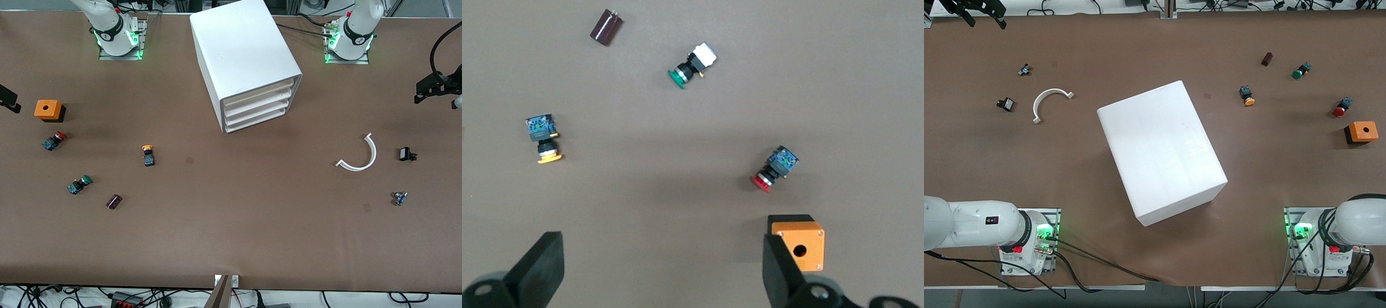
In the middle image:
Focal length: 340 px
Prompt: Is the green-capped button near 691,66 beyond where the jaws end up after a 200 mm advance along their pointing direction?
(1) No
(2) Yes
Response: 2

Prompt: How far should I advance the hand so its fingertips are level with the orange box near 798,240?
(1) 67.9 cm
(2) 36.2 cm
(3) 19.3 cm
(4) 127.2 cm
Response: 2

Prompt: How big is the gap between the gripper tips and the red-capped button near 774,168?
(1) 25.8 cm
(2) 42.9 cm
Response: 2

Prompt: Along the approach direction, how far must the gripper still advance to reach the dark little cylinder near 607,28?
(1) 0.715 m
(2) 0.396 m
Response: 2

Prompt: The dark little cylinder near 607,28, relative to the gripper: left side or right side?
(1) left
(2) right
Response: 1

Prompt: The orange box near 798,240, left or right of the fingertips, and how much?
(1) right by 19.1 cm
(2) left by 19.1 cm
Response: 1

